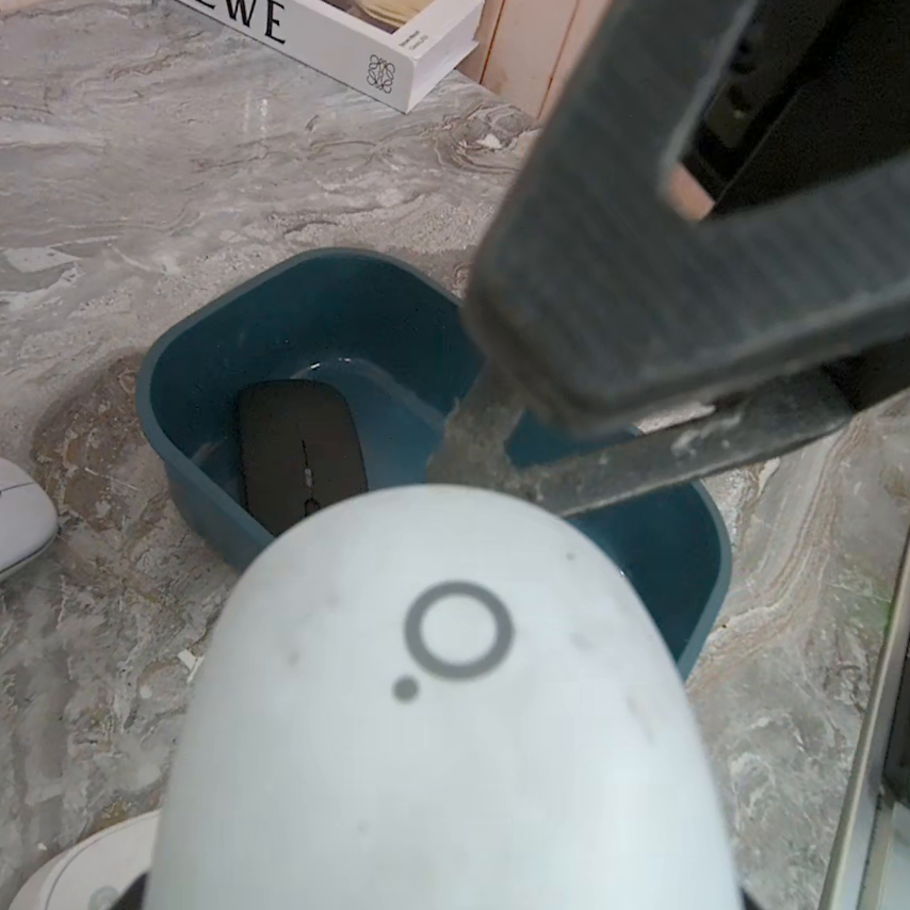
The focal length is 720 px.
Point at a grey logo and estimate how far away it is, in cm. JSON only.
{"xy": [454, 670], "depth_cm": 6.9}
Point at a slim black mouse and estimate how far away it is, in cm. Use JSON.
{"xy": [297, 435], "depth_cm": 33.8}
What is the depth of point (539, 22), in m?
0.607
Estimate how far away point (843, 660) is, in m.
0.365
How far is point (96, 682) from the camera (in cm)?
27.8
